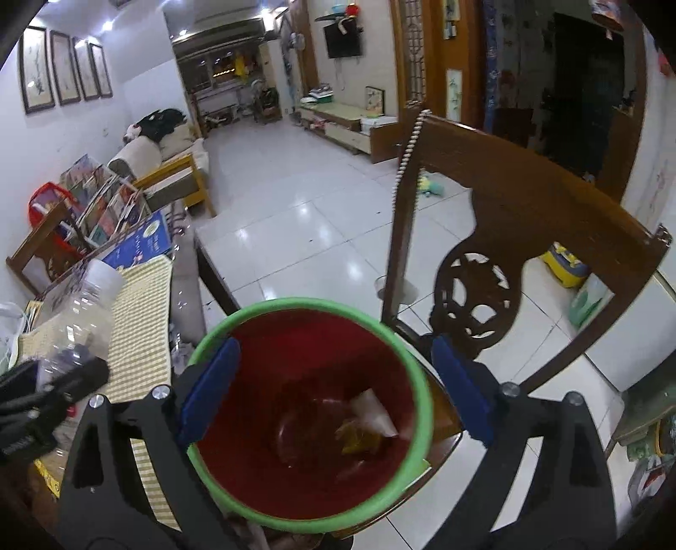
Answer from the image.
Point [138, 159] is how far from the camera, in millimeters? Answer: 1722 mm.
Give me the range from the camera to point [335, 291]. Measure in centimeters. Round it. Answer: 130 cm.
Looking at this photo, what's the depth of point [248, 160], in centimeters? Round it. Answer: 285 cm.
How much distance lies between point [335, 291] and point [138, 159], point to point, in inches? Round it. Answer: 85 in.
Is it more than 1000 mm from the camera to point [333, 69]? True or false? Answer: True.
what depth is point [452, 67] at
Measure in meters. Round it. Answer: 1.34 m.
